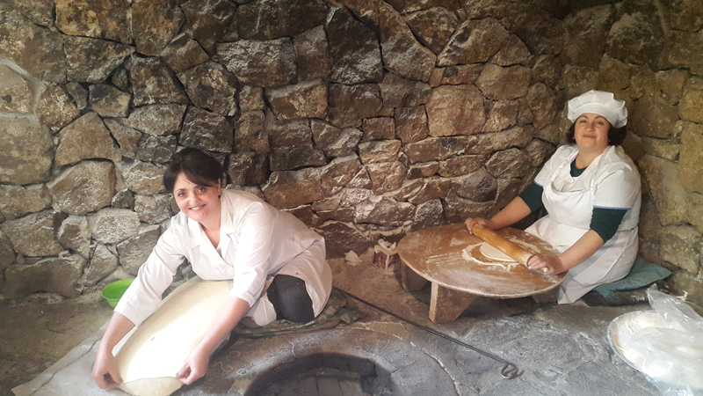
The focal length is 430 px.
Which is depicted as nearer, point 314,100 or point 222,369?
point 222,369

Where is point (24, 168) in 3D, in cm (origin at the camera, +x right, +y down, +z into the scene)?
(-185, -17, 244)

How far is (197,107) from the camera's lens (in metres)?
2.50

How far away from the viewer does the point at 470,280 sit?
225 centimetres

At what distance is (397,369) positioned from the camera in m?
2.08

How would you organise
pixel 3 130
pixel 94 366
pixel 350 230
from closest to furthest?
1. pixel 94 366
2. pixel 3 130
3. pixel 350 230

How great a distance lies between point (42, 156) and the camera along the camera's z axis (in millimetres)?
2439

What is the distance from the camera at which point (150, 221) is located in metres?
2.68

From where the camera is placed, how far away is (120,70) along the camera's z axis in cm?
235

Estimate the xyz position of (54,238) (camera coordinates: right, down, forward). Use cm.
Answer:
(-180, 24, 262)

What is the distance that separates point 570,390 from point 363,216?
159 centimetres

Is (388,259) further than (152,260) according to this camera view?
Yes

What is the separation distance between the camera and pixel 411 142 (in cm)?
292

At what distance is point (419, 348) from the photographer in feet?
7.38

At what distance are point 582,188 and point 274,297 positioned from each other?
1.86 meters

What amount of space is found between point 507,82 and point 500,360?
1.77 metres

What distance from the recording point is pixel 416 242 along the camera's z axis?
2641mm

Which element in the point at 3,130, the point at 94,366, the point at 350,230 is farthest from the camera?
the point at 350,230

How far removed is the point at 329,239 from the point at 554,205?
148 centimetres

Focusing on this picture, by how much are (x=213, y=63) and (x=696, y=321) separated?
2.89m

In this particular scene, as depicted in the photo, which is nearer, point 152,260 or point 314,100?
point 152,260

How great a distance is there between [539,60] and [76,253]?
128 inches

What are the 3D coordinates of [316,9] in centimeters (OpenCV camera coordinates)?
(-20, -107, 245)
